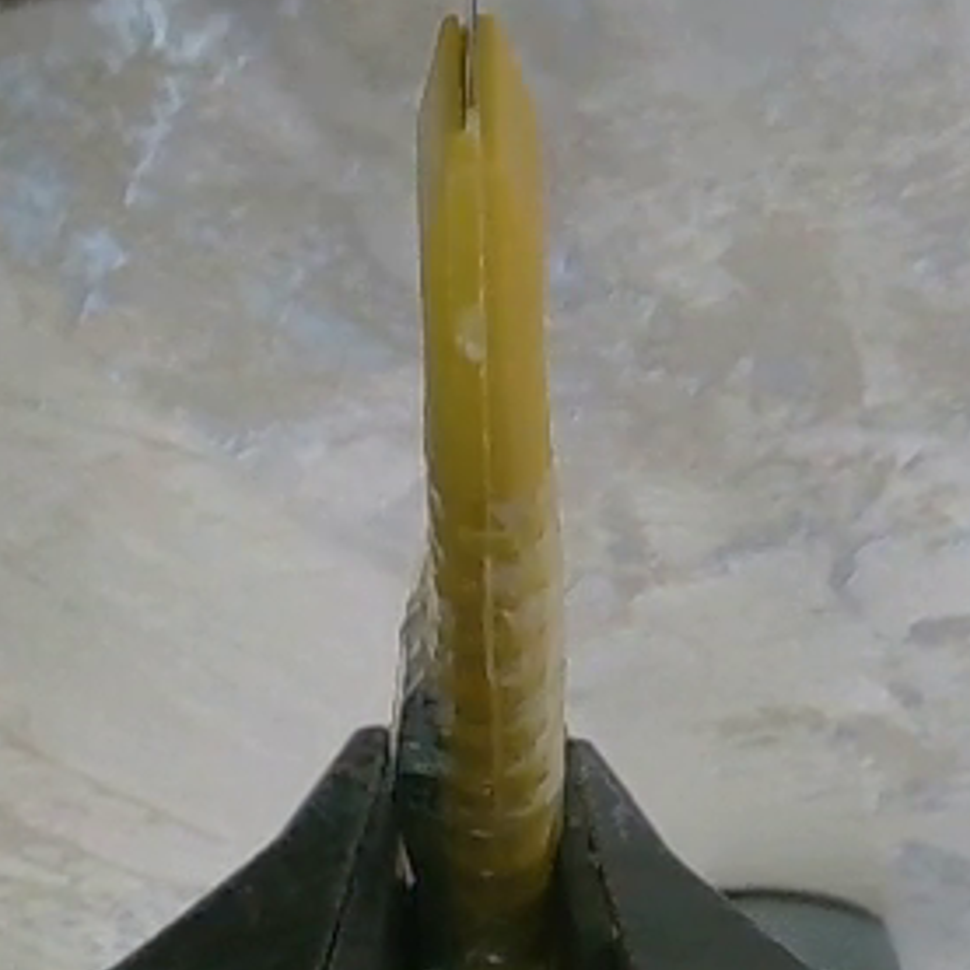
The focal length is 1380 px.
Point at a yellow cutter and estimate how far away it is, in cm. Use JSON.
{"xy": [485, 593], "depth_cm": 10.8}
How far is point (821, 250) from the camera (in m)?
0.174
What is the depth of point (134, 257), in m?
0.166
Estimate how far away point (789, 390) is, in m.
0.194
